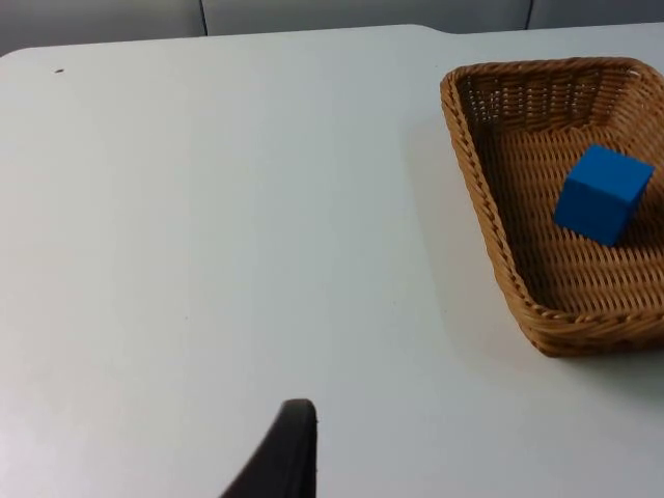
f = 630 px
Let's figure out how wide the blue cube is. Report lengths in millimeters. 57
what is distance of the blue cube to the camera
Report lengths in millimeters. 493
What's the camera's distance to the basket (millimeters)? 516
